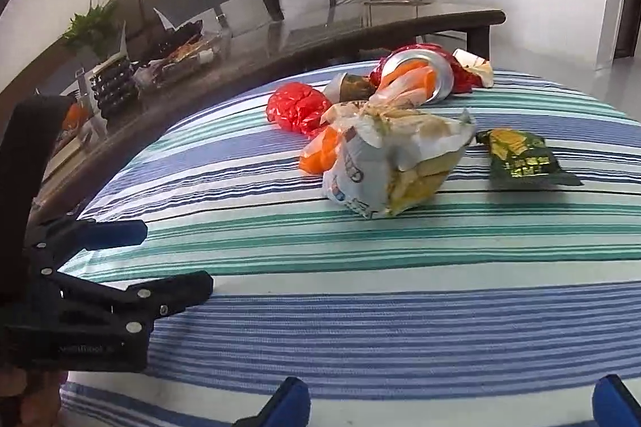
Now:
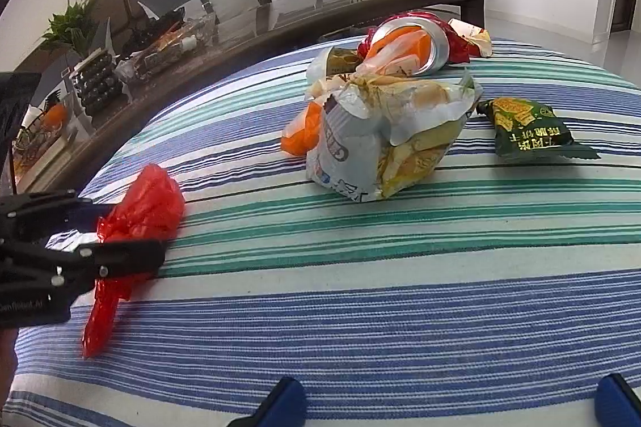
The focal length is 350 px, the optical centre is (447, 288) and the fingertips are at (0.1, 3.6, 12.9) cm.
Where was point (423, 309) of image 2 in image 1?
[423, 311]
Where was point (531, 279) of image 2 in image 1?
[518, 289]
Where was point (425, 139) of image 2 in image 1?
[429, 166]
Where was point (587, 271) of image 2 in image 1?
[567, 283]
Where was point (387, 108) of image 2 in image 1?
[397, 137]
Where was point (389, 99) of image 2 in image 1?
[399, 130]
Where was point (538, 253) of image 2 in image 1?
[524, 268]
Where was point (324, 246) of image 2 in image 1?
[337, 255]
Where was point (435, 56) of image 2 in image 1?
[441, 87]
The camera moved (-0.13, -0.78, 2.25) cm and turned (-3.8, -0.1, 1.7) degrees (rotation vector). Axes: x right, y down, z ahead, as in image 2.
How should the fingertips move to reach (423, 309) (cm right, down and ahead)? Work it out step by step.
Match in image 1: (423, 311)
Lens distortion: small
Corrected for the turn = (423, 311) rotated by (3.8, 0.1, -1.7) degrees = (424, 288)
Parallax in y = 288 - 309 = -21 px
Pixels from centre = 288 - 288 = 0 px
Depth = (focal length * move down - pixels from centre * move ahead) / parallax = (350 * (-0.78) - 0 * 2.25) / (-21) = (-273 - 0) / (-21) = -273 / (-21) = 13.0 cm
Right of the camera = (x - centre x) * depth / focal length = (423 - 447) * 13.0 / 350 = -0.9 cm
Down from the camera = (y - centre y) * depth / focal length = (309 - 288) * 13.0 / 350 = 0.8 cm
From the fingertips = (right, down, depth) - fingertips = (-0.9, 0.8, 13.0) - (0.1, 3.6, 12.9) = (-1.0, -2.8, 0.1) cm
Is that point where the fingertips would close? no
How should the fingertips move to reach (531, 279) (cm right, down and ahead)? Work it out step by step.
Match in image 1: (518, 289)
Lens distortion: small
Corrected for the turn = (518, 289) rotated by (3.8, 0.1, -1.7) degrees = (518, 264)
Parallax in y = 264 - 279 = -15 px
Pixels from centre = 264 - 288 = -24 px
Depth = (focal length * move down - pixels from centre * move ahead) / parallax = (350 * (-0.78) - (-24) * 2.25) / (-15) = (-273 - (-54)) / (-15) = -219 / (-15) = 14.6 cm
Right of the camera = (x - centre x) * depth / focal length = (531 - 447) * 14.6 / 350 = 3.5 cm
Down from the camera = (y - centre y) * depth / focal length = (279 - 288) * 14.6 / 350 = -0.4 cm
From the fingertips = (right, down, depth) - fingertips = (3.5, -0.4, 14.6) - (0.1, 3.6, 12.9) = (3.4, -4.0, 1.7) cm
Is that point where the fingertips would close? no
